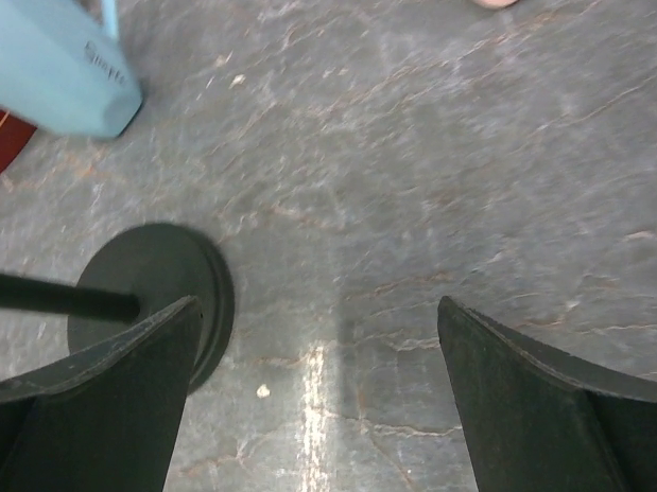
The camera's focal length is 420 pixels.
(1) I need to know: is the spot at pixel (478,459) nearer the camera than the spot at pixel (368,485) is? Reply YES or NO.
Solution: YES
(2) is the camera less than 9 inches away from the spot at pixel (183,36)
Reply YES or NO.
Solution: NO
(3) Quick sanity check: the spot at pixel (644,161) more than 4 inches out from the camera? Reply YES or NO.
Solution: YES
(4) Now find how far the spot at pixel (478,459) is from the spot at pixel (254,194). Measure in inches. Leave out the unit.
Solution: 7.4
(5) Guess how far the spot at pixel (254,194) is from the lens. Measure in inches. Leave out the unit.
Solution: 10.0
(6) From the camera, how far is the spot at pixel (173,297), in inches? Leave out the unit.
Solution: 9.1
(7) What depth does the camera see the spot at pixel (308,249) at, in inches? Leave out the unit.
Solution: 9.2
